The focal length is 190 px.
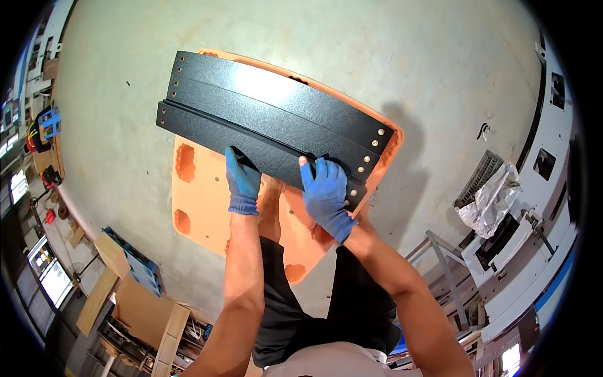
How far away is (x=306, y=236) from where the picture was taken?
1.010 m

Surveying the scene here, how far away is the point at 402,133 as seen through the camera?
69.7cm

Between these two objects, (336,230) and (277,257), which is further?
(277,257)

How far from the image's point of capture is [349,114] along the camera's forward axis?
40.9cm

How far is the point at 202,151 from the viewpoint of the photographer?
88.1 cm

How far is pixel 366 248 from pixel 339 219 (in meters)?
0.086

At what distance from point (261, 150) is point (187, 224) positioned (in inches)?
38.15

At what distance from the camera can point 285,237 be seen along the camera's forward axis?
3.342 feet

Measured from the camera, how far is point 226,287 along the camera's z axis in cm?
32.4

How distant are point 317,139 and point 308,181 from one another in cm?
11.0

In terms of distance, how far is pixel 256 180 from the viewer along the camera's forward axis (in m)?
0.455

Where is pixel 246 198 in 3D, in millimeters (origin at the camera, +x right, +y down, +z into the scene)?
(-88, 31, 404)

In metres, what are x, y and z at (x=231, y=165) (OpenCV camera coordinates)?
(-0.123, -0.039, 0.403)

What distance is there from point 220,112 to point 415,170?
3.269ft

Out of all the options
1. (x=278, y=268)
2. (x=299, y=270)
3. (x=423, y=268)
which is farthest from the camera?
(x=423, y=268)

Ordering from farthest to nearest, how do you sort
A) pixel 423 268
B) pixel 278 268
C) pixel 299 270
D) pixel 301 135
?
1. pixel 423 268
2. pixel 299 270
3. pixel 278 268
4. pixel 301 135

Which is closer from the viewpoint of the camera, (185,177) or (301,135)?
(301,135)

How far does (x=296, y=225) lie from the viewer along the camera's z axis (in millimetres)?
977

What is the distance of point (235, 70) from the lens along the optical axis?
392mm

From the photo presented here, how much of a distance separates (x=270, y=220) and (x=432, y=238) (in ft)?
3.581

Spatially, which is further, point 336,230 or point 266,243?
point 266,243

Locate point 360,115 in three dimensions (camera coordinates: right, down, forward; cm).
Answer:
(17.0, -16.0, 40.9)

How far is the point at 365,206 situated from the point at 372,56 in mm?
760
